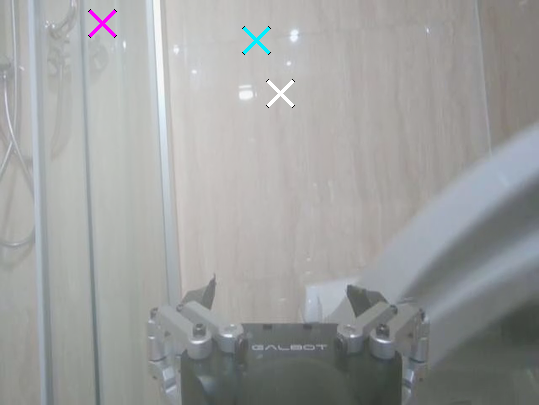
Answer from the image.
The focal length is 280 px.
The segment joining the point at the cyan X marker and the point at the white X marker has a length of 15.7 cm.
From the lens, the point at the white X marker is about 88.8 cm away.
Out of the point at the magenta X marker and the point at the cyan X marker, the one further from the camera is the point at the cyan X marker.
